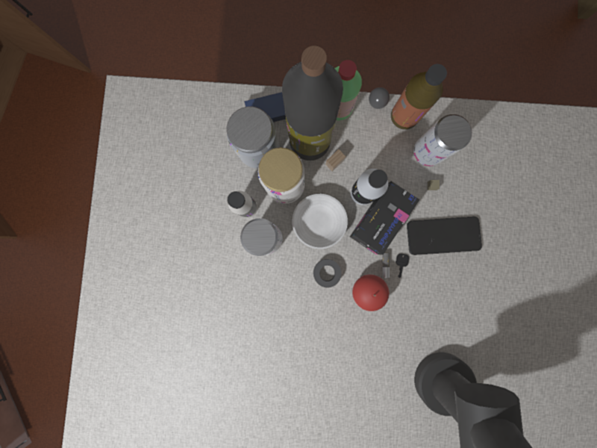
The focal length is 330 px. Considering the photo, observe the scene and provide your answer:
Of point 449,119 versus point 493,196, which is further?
point 493,196

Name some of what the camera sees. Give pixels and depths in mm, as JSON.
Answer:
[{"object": "block", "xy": [335, 160], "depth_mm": 672}, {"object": "bottle", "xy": [369, 187], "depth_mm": 575}, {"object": "phone", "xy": [444, 235], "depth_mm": 682}, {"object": "key", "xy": [401, 262], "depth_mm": 685}]

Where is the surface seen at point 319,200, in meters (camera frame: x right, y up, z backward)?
(0.042, 0.048, -0.684)

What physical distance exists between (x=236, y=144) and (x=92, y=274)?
0.423 metres

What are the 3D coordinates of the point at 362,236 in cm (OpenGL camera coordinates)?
(12.0, -2.3, -62.4)

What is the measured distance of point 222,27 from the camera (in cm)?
151.5

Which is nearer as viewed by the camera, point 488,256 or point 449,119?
point 449,119

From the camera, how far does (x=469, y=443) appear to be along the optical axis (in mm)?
480

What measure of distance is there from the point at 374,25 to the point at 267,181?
4.308ft

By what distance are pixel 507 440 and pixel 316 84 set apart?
503 mm

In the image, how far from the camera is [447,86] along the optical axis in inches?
58.07

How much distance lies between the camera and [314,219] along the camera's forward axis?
0.694 m

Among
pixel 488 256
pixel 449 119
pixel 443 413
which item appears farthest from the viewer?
pixel 488 256

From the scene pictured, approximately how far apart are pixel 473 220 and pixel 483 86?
1.095 metres

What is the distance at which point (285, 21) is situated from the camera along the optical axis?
59.47 inches

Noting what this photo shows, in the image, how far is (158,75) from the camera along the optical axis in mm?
1505

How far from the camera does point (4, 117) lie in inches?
59.27

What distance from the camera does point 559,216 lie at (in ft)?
2.259
